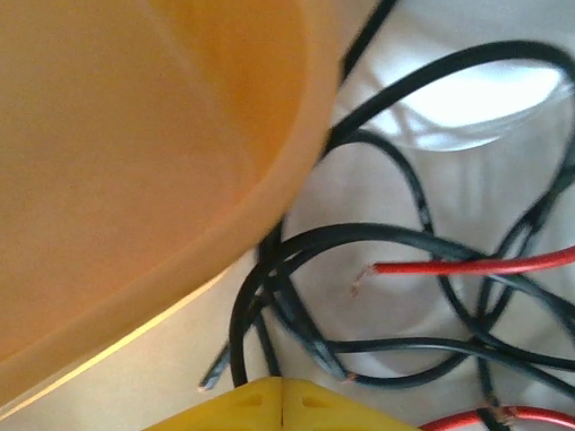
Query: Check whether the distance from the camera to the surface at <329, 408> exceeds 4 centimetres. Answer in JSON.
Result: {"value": true}
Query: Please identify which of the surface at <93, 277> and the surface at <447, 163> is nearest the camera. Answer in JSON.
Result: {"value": "surface at <93, 277>"}
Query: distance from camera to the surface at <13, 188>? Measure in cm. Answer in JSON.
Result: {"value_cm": 13.2}
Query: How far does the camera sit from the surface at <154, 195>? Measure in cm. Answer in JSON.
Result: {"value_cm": 13.5}
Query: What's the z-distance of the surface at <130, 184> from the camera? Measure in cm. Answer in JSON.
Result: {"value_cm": 13.5}
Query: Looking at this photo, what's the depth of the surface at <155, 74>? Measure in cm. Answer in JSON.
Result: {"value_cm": 14.9}
